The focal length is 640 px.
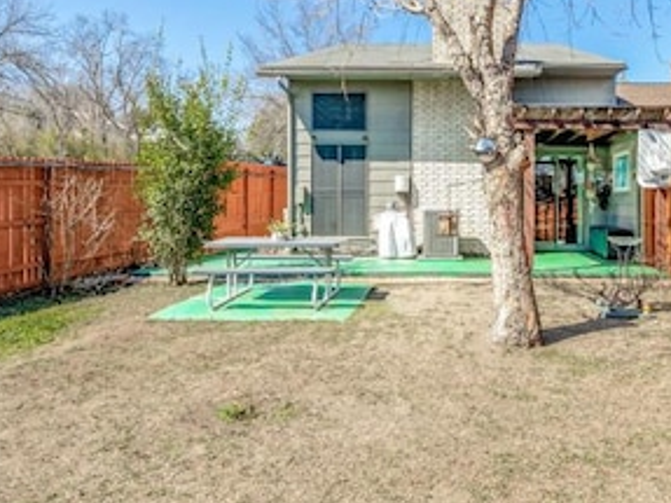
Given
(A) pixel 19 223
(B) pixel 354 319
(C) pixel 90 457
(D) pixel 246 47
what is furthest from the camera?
(D) pixel 246 47

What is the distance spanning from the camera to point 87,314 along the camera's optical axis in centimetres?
949

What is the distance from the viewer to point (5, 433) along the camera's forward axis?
5047 mm

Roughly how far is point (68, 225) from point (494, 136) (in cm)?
807

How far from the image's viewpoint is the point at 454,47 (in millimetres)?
6477

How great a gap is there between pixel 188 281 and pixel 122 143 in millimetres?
25332

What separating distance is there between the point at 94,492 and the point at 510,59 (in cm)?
514

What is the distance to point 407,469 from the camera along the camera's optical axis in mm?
3983

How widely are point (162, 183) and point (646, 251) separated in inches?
355

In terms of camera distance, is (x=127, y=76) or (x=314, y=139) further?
(x=127, y=76)

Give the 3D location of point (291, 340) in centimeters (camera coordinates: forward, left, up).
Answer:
(741, 42, -97)

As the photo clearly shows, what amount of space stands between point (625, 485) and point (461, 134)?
35.4ft

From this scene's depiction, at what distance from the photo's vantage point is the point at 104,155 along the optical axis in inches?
1308

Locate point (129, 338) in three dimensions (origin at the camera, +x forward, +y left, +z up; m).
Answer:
(7.91, 2.23, -0.95)

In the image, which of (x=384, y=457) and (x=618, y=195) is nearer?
(x=384, y=457)

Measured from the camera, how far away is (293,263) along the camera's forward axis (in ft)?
37.1

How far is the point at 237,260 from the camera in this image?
413 inches

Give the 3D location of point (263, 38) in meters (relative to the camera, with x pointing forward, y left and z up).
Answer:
(33.64, 3.45, 11.03)

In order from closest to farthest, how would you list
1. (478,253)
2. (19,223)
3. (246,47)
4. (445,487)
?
(445,487) < (19,223) < (478,253) < (246,47)

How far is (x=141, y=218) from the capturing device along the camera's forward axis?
14.8 meters

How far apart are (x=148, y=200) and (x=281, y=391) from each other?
648 centimetres

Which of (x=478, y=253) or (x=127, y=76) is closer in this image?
(x=478, y=253)

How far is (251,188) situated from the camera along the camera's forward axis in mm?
18764
